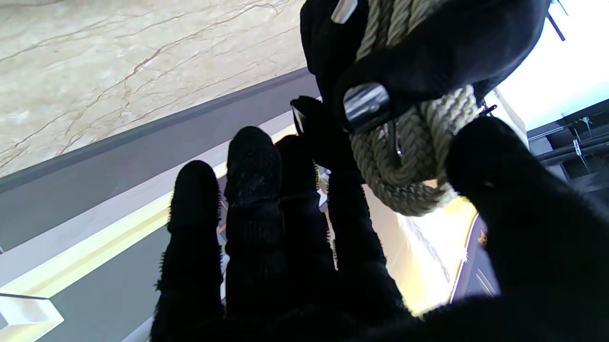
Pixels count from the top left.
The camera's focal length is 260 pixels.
Operator: depth check: point (14, 243) vs point (105, 128), which is farther
Reply in plain English.
Robot: Point (105, 128).
Operator: Estimate the real-world distance between point (270, 115) and point (463, 49). Reply in plain English.
Robot: Straight line: 0.494 metres.
Operator: What's the distance from my viewpoint to point (150, 314)? Reply in plain English.
Robot: Approximately 0.315 metres.
Operator: Guess how far point (592, 140) is from the lens. Reply in plain English.
Robot: It's about 3.427 metres away.
Operator: In terms of depth, which comes first from the camera: point (270, 115) or point (203, 145)? Reply in plain English.
Robot: Point (203, 145) sits closer.
Operator: Work out how far point (463, 49) is from the camera's viewpoint. Reply in plain English.
Robot: That's 0.076 metres.
